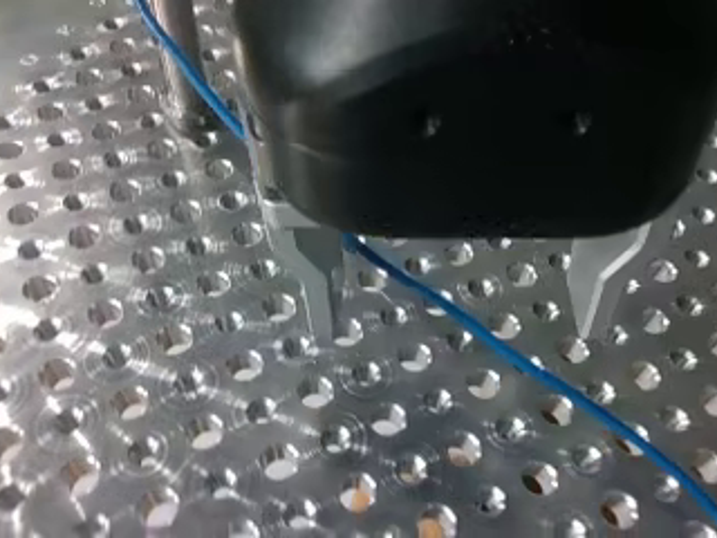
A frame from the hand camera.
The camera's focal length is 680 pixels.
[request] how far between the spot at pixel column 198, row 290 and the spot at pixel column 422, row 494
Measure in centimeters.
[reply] Just about 8.3cm.
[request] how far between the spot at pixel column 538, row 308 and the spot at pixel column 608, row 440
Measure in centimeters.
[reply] Just about 4.2cm.
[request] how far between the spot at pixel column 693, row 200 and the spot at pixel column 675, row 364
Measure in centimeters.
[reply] Just about 6.7cm.
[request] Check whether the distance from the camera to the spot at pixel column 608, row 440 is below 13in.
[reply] Yes.
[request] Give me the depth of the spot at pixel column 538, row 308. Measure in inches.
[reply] Close to 7.6in.
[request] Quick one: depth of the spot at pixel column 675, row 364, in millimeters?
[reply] Somewhere near 186mm.
